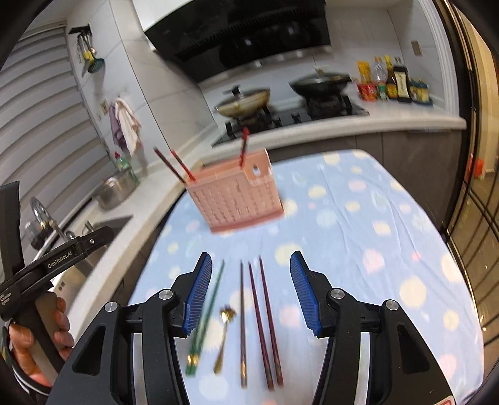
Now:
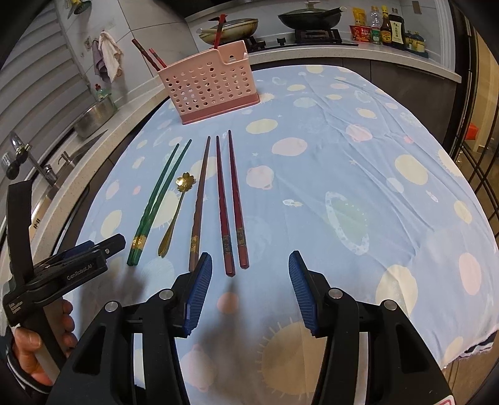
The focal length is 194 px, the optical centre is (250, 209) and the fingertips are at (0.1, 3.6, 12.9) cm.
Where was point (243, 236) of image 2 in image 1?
[279, 367]
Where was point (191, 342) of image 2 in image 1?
out of view
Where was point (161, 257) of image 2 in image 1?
[216, 375]
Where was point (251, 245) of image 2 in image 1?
[285, 374]
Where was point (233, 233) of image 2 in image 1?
[272, 364]
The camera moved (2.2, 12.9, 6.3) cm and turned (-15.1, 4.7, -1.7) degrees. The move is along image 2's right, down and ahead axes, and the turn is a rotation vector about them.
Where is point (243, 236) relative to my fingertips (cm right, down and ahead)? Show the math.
Same point in image 1: (279, 367)
Lens distortion: too large to triangulate
Depth: about 18.5 cm
Right of the camera = (x - centre x) * depth / focal length = (243 - 250) * 18.5 / 194 = -0.7 cm
Down from the camera = (y - centre y) * depth / focal length = (236 - 209) * 18.5 / 194 = 2.6 cm
From the fingertips = (right, down, depth) - fingertips = (-0.7, 2.6, 18.5) - (0.1, 3.6, 12.9) = (-0.8, -1.0, 5.6) cm
Between the fingers? no
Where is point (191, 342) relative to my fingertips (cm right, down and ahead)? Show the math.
Same point in image 1: out of view, so can't triangulate
Depth: about 13.1 cm
Right of the camera: about -5.0 cm
Down from the camera: about 11.3 cm
From the fingertips = (right, down, depth) - fingertips = (-5.0, 11.3, 13.1) - (0.1, 3.6, 12.9) = (-5.1, 7.7, 0.2) cm
Between the fingers? no
